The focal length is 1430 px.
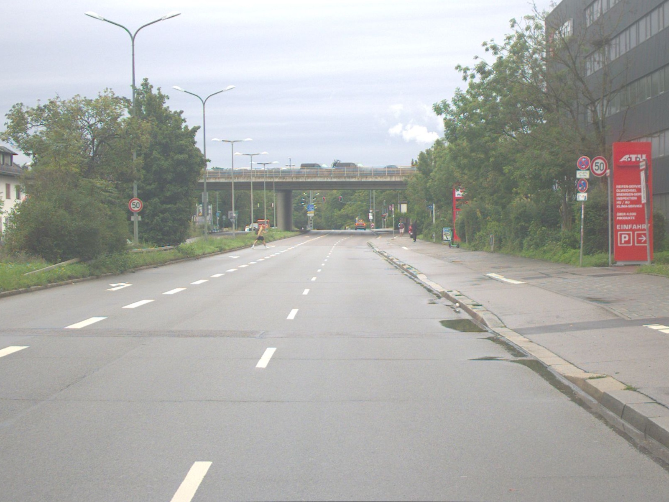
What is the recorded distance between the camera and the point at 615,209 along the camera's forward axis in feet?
147

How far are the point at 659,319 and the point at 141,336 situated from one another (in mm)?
7590

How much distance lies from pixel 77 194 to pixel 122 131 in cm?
608

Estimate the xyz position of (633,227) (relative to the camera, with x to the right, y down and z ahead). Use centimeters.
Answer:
(865, -68, 4130)

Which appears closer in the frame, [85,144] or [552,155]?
[85,144]

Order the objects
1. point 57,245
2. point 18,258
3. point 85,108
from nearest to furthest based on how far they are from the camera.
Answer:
point 18,258
point 57,245
point 85,108

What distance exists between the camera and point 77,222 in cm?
4160

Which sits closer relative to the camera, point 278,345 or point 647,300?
point 278,345

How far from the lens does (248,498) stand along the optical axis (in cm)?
810

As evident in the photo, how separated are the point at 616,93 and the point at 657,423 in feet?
128

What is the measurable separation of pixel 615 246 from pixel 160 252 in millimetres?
18925

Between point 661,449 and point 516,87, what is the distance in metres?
46.5

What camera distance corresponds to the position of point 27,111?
48235 mm

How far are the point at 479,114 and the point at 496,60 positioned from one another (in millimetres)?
8241

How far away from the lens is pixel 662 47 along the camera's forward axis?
168 feet

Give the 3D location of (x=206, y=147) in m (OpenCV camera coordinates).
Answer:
(-5.89, -4.71, 65.89)

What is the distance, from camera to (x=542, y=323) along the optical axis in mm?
22193

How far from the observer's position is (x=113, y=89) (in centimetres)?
4791

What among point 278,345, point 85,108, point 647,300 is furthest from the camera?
point 85,108

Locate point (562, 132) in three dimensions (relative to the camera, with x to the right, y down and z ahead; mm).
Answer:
(8444, -4365, 53052)

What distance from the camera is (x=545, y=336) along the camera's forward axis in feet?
64.9

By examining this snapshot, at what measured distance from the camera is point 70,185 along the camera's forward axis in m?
43.0

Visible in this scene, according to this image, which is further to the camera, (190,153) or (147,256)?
(190,153)
